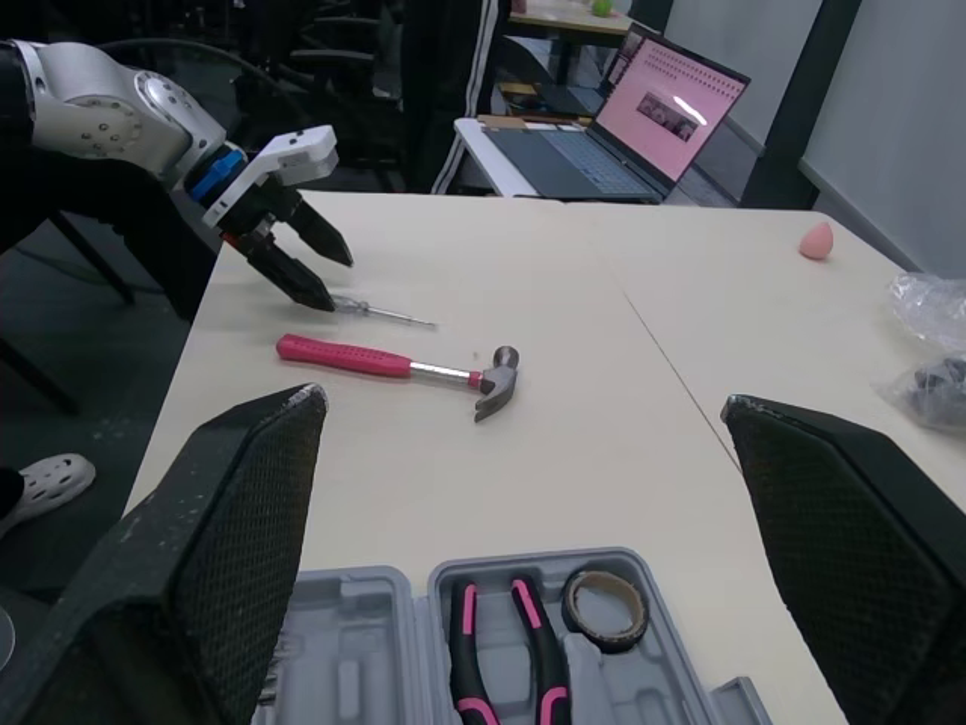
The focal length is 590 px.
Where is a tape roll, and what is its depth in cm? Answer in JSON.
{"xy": [606, 582], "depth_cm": 31.0}
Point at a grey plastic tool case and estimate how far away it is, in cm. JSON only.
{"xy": [364, 650], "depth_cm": 27.8}
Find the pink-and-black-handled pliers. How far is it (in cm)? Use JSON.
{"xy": [471, 698], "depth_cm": 25.3}
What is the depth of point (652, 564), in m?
0.341
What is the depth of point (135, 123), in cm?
38.3
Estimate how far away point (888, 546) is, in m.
0.064
